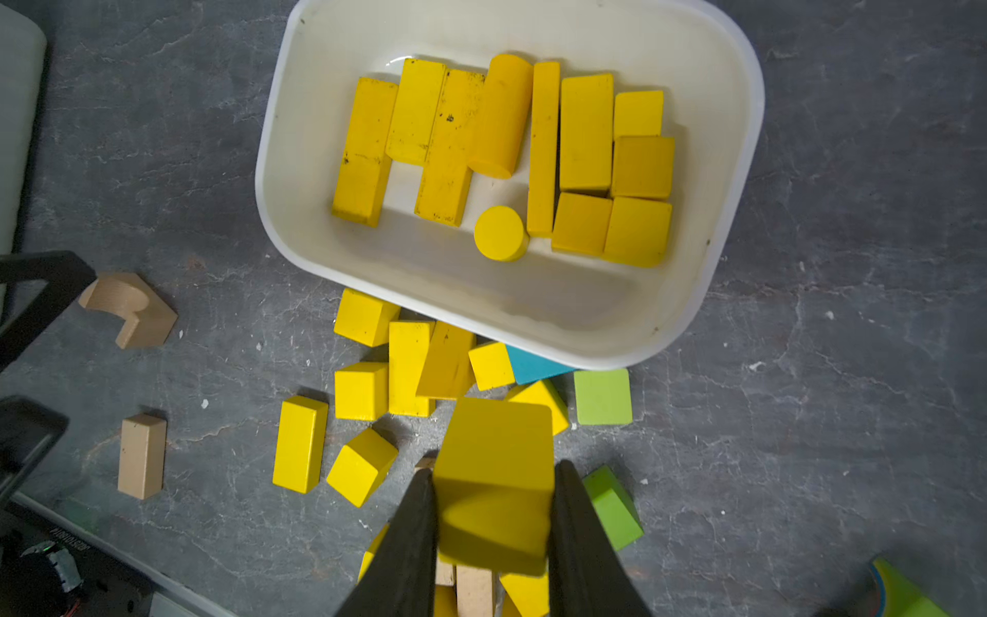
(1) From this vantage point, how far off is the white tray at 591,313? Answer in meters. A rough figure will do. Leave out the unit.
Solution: 0.22
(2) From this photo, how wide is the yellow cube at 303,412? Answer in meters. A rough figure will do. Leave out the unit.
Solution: 0.03
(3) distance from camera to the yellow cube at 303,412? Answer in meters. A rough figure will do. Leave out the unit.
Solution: 0.26
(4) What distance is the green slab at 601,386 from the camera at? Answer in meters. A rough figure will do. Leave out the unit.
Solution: 0.20
